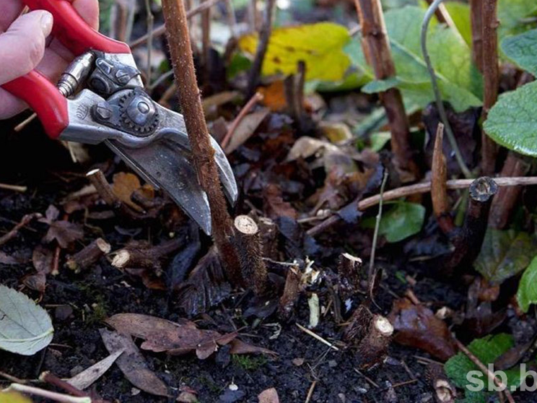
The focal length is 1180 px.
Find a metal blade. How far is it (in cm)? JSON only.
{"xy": [178, 175], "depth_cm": 54.2}
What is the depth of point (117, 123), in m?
0.53
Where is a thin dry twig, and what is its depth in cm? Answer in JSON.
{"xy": [423, 190], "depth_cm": 60.6}
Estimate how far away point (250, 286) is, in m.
0.56
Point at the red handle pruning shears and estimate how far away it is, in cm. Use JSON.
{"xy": [87, 81], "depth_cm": 54.7}
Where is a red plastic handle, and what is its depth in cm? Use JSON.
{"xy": [19, 86], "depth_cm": 51.8}
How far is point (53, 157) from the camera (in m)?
0.64
